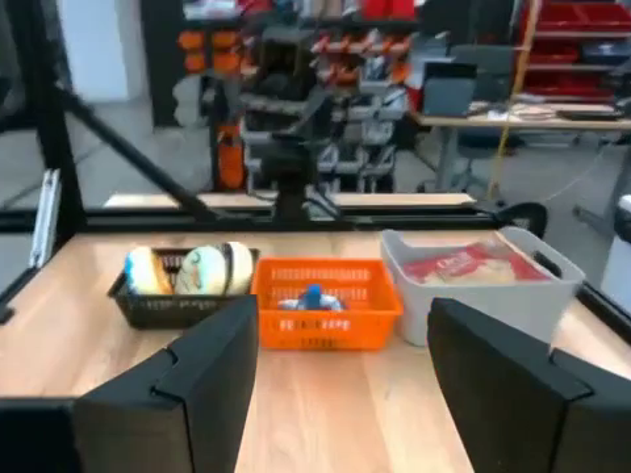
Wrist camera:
1. How far away from the viewer does the point at (x=602, y=213) sit?
[A] 290.8 centimetres [B] 141.9 centimetres [C] 69.2 centimetres
[A]
2. Which sits closer to the camera, the point at (x=33, y=72) or the point at (x=575, y=276), in this frame?
[A] the point at (x=575, y=276) [B] the point at (x=33, y=72)
[A]
3. Is the point at (x=367, y=327) more in the foreground than the point at (x=576, y=361)?
[A] No [B] Yes
[A]
4. the depth at the point at (x=525, y=317)?
[A] 21.7 centimetres [B] 15.2 centimetres [C] 31.1 centimetres [D] 44.6 centimetres
[D]
5. What's the distance to the point at (x=535, y=208) from the camera position?
[A] 104.9 centimetres [B] 72.9 centimetres
[B]
